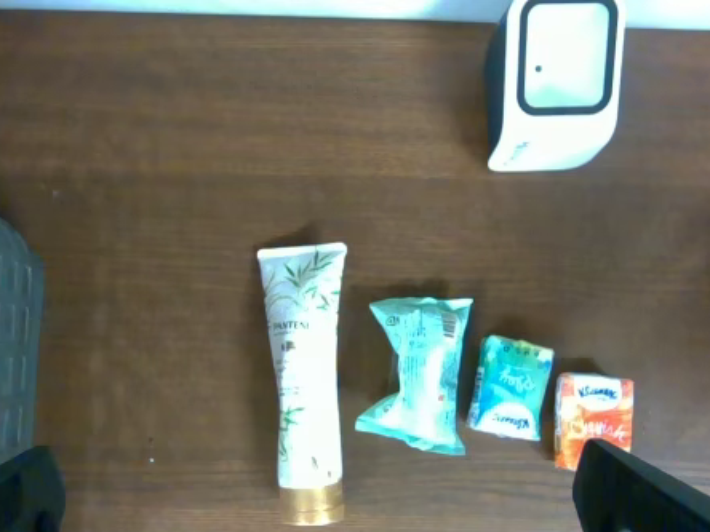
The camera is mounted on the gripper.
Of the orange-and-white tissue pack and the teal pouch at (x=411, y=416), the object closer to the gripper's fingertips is the teal pouch.
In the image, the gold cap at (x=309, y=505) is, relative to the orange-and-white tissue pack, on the left.
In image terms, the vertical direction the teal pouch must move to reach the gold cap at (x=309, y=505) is down.
